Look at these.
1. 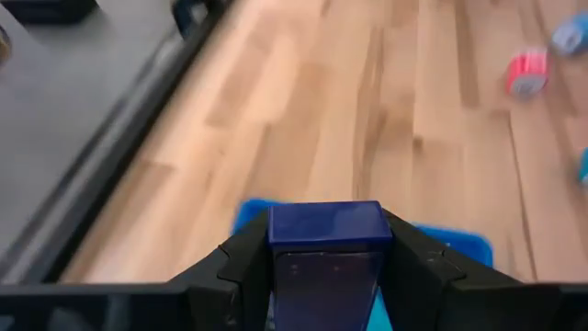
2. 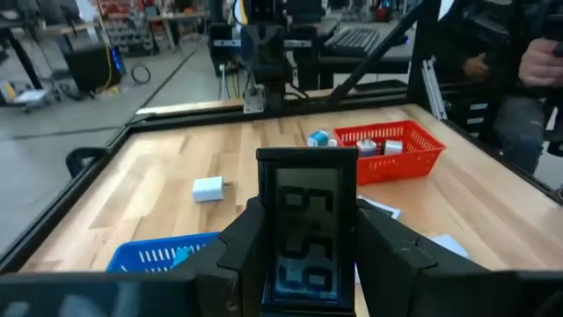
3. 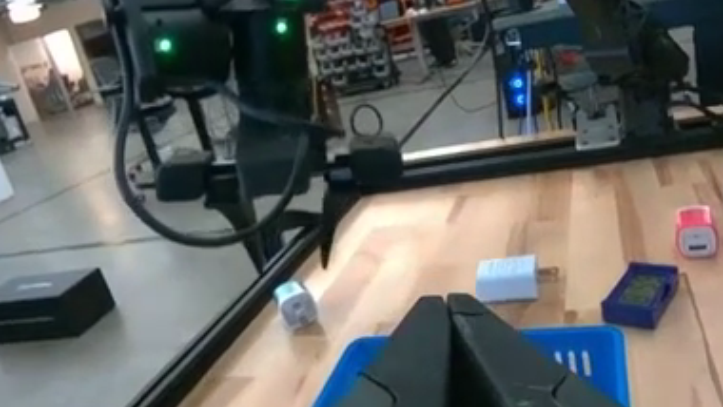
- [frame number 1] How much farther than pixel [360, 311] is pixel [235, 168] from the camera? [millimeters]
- Something like 195 millimetres.
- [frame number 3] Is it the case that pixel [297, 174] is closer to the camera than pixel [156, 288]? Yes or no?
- yes
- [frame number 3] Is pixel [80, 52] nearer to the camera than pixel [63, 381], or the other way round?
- That would be pixel [63, 381].
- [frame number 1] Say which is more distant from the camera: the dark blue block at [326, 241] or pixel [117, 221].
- Pixel [117, 221] is further.
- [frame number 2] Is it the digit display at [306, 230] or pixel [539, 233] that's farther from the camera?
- That would be pixel [539, 233].
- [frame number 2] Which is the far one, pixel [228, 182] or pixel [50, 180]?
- Pixel [50, 180] is the more distant one.
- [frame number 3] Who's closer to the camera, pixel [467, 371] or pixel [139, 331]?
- Should be pixel [467, 371].
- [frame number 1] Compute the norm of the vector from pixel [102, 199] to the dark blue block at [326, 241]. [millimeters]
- Somewhere around 279 millimetres.
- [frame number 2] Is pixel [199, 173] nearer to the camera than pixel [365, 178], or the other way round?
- Pixel [365, 178] is closer to the camera.
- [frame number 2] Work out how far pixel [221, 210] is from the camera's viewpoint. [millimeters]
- It's about 435 millimetres away.
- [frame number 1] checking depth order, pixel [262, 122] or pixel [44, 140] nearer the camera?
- Pixel [262, 122], by the look of it.
